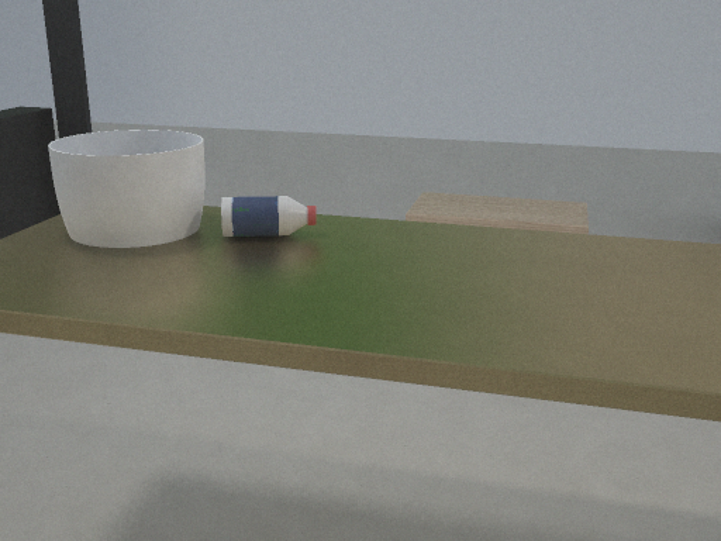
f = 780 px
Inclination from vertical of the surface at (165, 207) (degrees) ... 6
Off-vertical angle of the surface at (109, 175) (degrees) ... 1
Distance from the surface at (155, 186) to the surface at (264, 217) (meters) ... 0.161
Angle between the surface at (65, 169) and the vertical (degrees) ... 1
